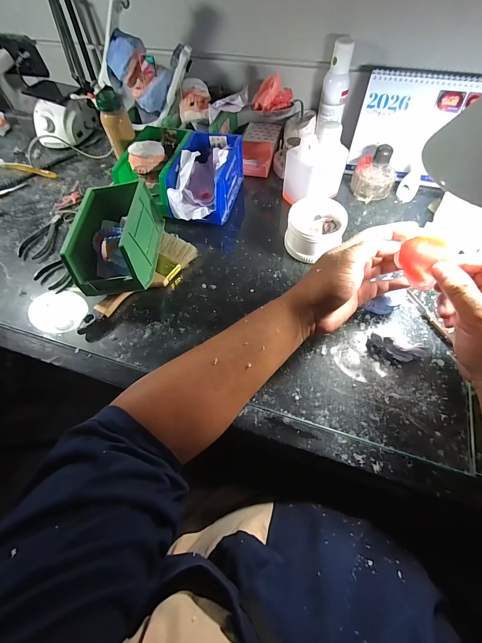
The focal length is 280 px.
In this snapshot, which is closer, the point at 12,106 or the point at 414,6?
the point at 414,6

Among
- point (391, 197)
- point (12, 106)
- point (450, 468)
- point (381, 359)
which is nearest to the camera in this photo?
point (450, 468)

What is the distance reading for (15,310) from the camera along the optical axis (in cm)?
44.9

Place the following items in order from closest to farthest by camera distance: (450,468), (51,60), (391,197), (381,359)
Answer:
(450,468), (381,359), (391,197), (51,60)

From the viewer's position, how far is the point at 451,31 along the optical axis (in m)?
0.426

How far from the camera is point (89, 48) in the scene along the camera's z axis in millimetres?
609

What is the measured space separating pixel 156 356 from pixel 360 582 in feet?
1.117

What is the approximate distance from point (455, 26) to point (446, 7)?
0.029 meters

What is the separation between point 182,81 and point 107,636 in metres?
0.752

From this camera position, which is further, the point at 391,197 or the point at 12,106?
the point at 12,106

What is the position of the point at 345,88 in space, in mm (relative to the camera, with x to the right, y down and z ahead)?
(192, -428, 519)

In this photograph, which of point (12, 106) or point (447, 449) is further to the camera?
point (12, 106)

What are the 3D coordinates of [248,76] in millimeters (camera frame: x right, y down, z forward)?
(15, -503, 580)

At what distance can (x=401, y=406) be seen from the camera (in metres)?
0.360

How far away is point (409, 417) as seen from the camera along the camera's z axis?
0.354 meters

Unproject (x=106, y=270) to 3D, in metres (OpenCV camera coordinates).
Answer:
(-0.221, -0.084, 0.462)

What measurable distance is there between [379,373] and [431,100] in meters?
0.478

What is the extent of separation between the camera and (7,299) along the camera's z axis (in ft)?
1.537

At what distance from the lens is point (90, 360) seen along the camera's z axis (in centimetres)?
41.5

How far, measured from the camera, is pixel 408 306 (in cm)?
43.1

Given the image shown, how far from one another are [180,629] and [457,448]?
338 millimetres

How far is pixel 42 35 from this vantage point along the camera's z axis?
0.645 metres

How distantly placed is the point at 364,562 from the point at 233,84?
818 millimetres
